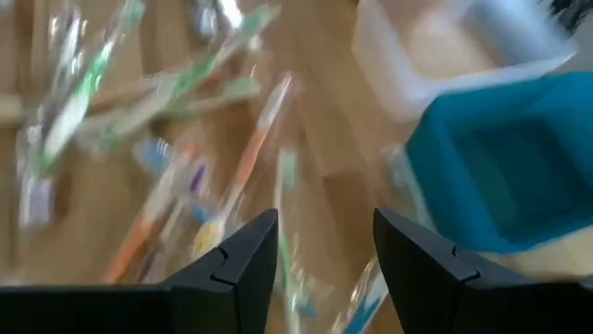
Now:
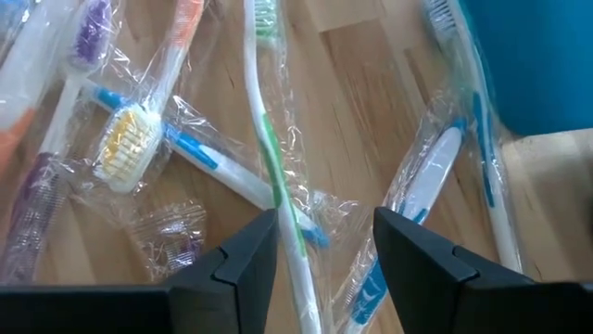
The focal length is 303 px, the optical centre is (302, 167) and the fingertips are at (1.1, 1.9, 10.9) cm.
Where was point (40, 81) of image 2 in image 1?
[163, 202]
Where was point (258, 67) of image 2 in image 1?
[282, 198]
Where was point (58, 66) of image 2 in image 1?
[175, 194]
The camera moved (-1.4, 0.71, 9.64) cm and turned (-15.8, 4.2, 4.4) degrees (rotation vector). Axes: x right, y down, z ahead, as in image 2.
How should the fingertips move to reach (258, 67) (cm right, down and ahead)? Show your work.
In image 1: (282, 198)
Lens distortion: small
Without the rotation = (282, 198) rotated by (15.8, -4.2, -4.4) degrees = (258, 116)
Shift in y = 116 − 67 = 49 px
Pixels from centre = 116 − 167 = -51 px
Depth = (focal length × move down − pixels from centre × move ahead) / shift = (303 × 0.71 − (-51) × 9.64) / 49 = (215.13 − (-491.64)) / 49 = 706.77 / 49 = 14.4 cm
Right of the camera = (x − centre x) × depth / focal length = (258 − 302) × 14.4 / 303 = -2.1 cm
Down from the camera = (y − centre y) × depth / focal length = (67 − 167) × 14.4 / 303 = -4.8 cm
From the fingertips = (right, down, depth) − fingertips = (-2.1, -4.8, 14.4) − (1.1, 1.9, 10.9) = (-3.2, -6.7, 3.5) cm
Between the fingers? no
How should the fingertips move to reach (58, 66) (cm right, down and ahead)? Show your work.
In image 1: (175, 194)
Lens distortion: small
Without the rotation = (175, 194) rotated by (15.8, -4.2, -4.4) degrees = (146, 120)
Shift in x = 146 − 58 = 88 px
Pixels from centre = 146 − 302 = -156 px
Depth = (focal length × move right − pixels from centre × move ahead) / shift = (303 × (-1.4) − (-156) × 9.64) / 88 = (-424.2 − (-1503.84)) / 88 = 1079.64 / 88 = 12.3 cm
Right of the camera ≈ -10.1 cm
Down from the camera ≈ -4.2 cm
From the fingertips = (right, down, depth) − fingertips = (-10.1, -4.2, 12.3) − (1.1, 1.9, 10.9) = (-11.2, -6.1, 1.4) cm
Between the fingers? no
